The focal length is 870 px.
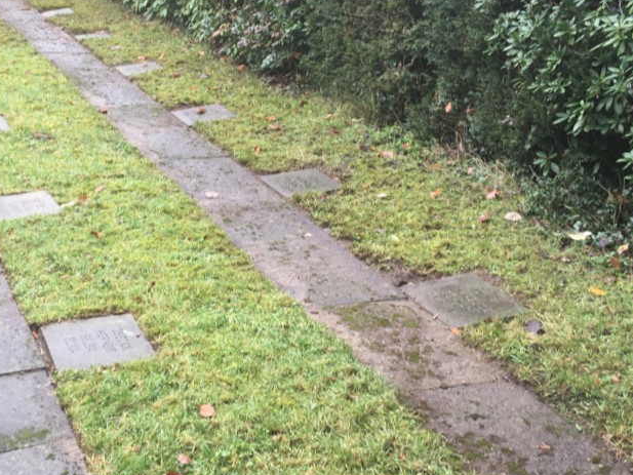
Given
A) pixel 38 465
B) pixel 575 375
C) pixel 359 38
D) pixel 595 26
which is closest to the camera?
pixel 38 465

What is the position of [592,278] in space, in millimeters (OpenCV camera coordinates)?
(1337, 199, 4191)

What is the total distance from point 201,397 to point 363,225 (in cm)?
199

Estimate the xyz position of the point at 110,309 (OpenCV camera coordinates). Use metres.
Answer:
(-0.89, 0.31, 3.77)

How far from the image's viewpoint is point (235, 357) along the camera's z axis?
3.42 metres

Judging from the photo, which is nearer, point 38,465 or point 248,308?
point 38,465

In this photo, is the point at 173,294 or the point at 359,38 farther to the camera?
the point at 359,38

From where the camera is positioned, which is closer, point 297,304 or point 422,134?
point 297,304

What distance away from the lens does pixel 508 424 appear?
307 cm

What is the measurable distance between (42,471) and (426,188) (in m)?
3.30

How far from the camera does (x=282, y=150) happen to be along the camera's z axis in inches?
244

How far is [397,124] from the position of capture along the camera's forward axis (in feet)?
21.4

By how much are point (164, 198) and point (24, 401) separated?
222 cm

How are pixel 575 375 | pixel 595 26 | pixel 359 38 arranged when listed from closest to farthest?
pixel 575 375 → pixel 595 26 → pixel 359 38

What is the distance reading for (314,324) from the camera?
3723mm

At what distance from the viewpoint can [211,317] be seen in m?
3.74

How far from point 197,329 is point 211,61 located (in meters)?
5.77

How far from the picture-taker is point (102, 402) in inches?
121

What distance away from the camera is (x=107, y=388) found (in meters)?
3.16

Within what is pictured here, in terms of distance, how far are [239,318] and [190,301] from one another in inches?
10.7

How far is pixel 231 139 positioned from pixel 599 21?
2.84 m

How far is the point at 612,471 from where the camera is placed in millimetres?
2823

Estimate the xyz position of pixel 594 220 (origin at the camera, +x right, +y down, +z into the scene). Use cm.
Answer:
(151, -9, 471)
